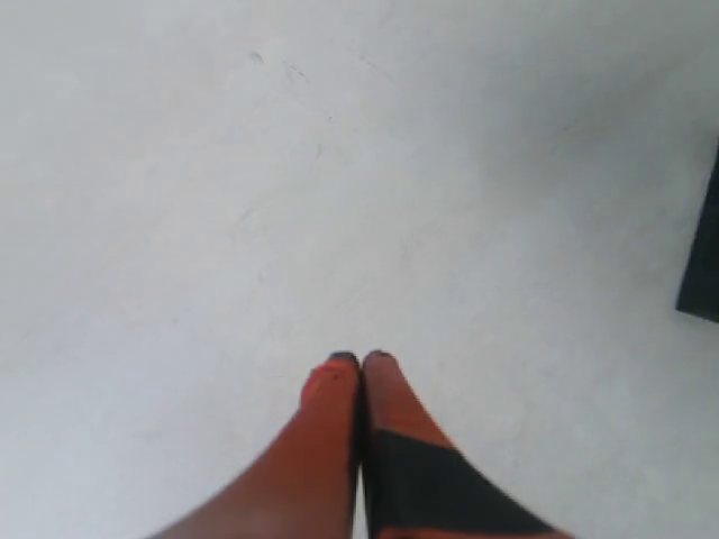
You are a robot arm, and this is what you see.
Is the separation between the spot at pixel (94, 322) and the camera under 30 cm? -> yes
